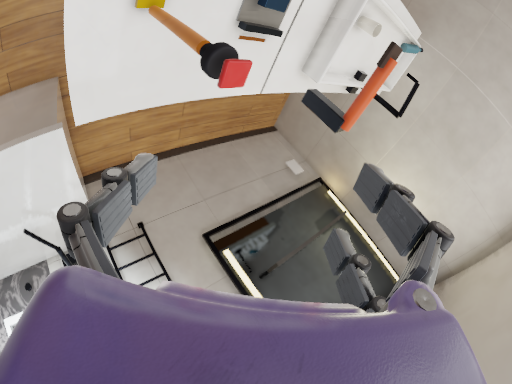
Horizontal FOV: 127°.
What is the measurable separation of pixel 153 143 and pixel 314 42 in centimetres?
150.5

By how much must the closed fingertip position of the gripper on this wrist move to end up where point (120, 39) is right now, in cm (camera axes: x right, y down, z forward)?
(-29.0, -32.7, 21.2)

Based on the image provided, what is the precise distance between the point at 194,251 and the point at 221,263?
0.677 ft

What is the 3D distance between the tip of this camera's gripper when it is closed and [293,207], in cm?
190.7

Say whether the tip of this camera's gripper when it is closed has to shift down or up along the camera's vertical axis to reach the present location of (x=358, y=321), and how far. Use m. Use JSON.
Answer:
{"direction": "down", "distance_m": 0.023}

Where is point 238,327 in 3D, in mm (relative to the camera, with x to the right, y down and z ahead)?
(-2, 18, 27)

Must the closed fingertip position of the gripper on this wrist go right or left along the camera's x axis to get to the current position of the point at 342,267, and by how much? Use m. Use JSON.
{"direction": "right", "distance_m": 0.060}

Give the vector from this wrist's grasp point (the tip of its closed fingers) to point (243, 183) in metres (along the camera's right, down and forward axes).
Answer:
(-0.109, -0.074, 1.886)

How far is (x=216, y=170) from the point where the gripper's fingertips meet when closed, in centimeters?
191.0

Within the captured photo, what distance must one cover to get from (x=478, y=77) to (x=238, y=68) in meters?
1.92

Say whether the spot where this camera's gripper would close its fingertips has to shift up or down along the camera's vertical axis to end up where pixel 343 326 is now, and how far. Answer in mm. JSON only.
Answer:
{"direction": "down", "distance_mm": 23}

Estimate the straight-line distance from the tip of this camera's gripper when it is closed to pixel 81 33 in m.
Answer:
0.49

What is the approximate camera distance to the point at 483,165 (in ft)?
3.72

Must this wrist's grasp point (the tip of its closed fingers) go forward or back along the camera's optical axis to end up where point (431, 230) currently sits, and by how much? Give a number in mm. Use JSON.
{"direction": "back", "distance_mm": 69}

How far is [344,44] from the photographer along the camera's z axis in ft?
2.61

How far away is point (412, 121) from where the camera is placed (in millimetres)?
1516

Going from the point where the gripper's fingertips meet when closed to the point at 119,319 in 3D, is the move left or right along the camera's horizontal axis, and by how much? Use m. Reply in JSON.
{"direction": "left", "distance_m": 0.016}

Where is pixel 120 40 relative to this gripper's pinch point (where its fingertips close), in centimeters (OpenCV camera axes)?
(-29.1, -32.5, 21.4)

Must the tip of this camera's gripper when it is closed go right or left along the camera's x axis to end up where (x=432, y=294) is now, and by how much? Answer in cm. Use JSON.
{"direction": "right", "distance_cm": 4.6}

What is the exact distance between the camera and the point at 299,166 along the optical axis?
7.855ft
